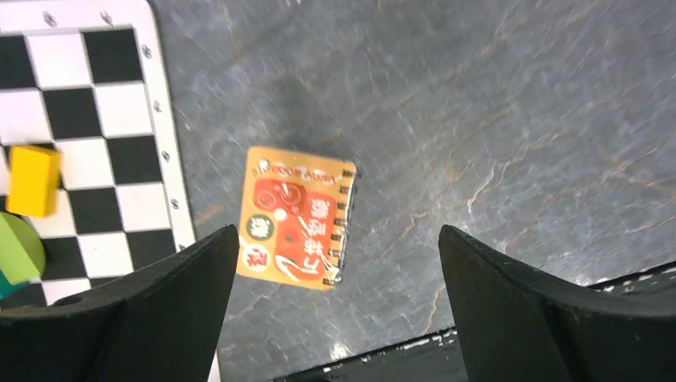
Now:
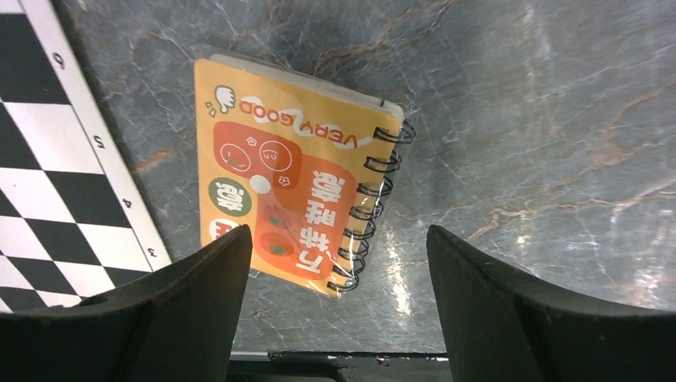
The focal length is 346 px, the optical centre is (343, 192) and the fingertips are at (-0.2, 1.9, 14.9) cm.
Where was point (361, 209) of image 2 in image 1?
[340, 218]
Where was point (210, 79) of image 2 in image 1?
[256, 156]
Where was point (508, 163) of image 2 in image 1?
[410, 186]
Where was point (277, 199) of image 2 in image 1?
[290, 222]
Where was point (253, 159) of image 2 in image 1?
[277, 199]
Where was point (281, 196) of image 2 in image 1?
[293, 220]
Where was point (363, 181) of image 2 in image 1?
[339, 201]
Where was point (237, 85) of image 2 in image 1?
[271, 157]
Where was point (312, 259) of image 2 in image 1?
[312, 262]
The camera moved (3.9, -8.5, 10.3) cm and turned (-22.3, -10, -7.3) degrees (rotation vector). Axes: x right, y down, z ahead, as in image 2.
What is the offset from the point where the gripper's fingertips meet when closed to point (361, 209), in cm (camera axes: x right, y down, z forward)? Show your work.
Same point in image 1: (340, 218)
Lens distortion: small
Without the rotation = (340, 218) rotated by (22.3, 10, 7.3) degrees = (408, 82)
Disparity in y = 82 − 209 = -127 px
Pixels from centre = 82 − 192 = -110 px
Depth = (focal length × move down − pixels from centre × move ahead) ÷ disparity = (346 × (-8.5) − (-110) × 10.3) ÷ (-127) = (-2941 − (-1133)) ÷ (-127) = -1808 ÷ (-127) = 14.2 cm
Right of the camera = (x − centre x) × depth ÷ focal length = (361 − 343) × 14.2 ÷ 346 = 0.7 cm
Down from the camera = (y − centre y) × depth ÷ focal length = (209 − 192) × 14.2 ÷ 346 = 0.7 cm
Offset = (right, down, depth) − fingertips = (0.7, 0.7, 14.2) − (-0.2, 1.9, 14.9) = (0.9, -1.2, -0.7) cm
Between the fingers? maybe
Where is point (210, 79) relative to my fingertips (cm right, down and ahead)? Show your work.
Same point in image 1: (256, 156)
Lens distortion: small
Without the rotation = (256, 156) rotated by (22.3, 10, 7.3) degrees = (327, 1)
Disparity in x = 327 − 210 = 117 px
Pixels from centre = 327 − 343 = -16 px
Depth = (focal length × move right − pixels from centre × move ahead) ÷ disparity = (346 × 3.9 − (-16) × 10.3) ÷ 117 = (1349.4 − (-164.8)) ÷ 117 = 1514.2 ÷ 117 = 12.9 cm
Right of the camera = (x − centre x) × depth ÷ focal length = (210 − 343) × 12.9 ÷ 346 = -5.0 cm
Down from the camera = (y − centre y) × depth ÷ focal length = (79 − 192) × 12.9 ÷ 346 = -4.2 cm
Offset = (right, down, depth) − fingertips = (-5.0, -4.2, 12.9) − (-0.2, 1.9, 14.9) = (-4.8, -6.1, -2.0) cm
Between the fingers? no
